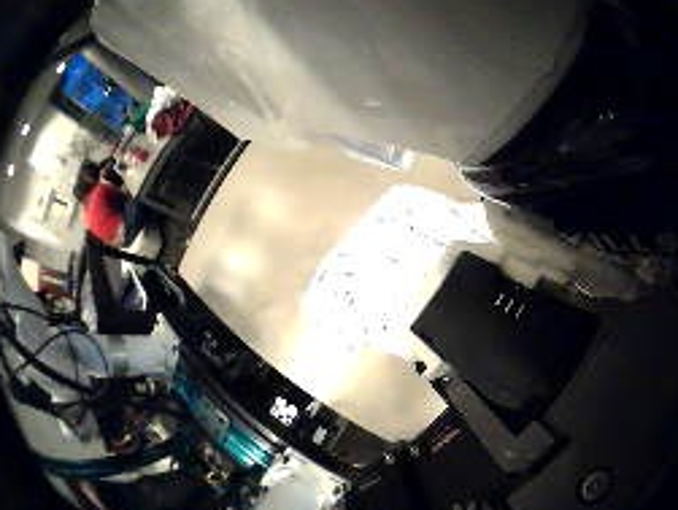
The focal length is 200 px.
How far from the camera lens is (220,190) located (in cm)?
55.8

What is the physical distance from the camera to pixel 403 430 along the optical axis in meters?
0.27

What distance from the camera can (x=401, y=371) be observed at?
303 millimetres

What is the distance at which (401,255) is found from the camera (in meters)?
0.29

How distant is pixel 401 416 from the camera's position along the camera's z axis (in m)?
0.28

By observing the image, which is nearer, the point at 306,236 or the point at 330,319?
the point at 330,319

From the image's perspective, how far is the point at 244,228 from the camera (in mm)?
483

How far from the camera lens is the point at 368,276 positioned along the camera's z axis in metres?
0.29

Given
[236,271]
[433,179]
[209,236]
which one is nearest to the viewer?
[433,179]

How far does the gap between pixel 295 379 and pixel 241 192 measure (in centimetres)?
47.6

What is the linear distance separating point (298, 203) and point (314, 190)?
47 mm

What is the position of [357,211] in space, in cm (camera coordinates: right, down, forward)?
(3.7, -8.7, 40.3)

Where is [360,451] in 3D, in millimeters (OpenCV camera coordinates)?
(91, 1067, 808)

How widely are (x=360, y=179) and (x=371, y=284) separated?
0.799 feet

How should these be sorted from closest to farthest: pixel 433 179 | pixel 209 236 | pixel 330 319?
pixel 330 319
pixel 433 179
pixel 209 236

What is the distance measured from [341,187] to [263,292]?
0.28 meters

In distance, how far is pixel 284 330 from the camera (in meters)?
0.38

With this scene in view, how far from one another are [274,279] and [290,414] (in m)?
0.28

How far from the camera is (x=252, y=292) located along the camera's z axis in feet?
1.41

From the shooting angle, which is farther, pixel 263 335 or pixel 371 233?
pixel 263 335

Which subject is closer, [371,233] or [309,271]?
[371,233]

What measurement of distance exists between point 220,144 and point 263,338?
2.11 meters

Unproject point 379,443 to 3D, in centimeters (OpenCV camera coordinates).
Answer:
(19.2, 100.1, 80.3)
